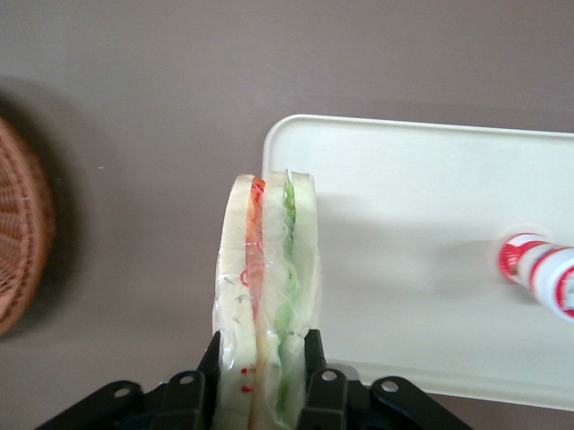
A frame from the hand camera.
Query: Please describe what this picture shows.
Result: A black gripper holds a sandwich in clear wrap over a grey surface, beside a white tray with a red and white bottle-like item on it and part of a brown woven basket on the left.
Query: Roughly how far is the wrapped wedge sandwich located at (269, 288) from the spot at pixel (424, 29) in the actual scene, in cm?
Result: 27.9
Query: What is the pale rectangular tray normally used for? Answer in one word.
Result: Carrying
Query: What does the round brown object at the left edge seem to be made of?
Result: It seems to be made of woven wicker or a similar woven material.
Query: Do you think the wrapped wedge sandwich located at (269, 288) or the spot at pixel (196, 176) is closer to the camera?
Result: wrapped wedge sandwich located at (269, 288)
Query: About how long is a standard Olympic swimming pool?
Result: 50 metres
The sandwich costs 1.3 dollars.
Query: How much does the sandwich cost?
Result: The sandwich costs 1.3 dollars.
